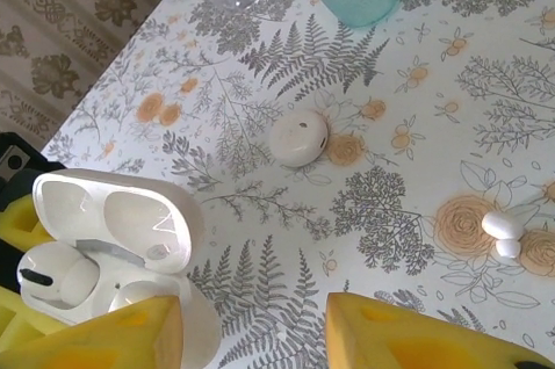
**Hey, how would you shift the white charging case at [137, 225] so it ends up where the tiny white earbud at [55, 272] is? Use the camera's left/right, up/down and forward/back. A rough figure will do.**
left: 23 millimetres, down: 13 millimetres, forward: 4 millimetres

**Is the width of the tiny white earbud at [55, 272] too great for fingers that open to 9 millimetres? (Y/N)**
Y

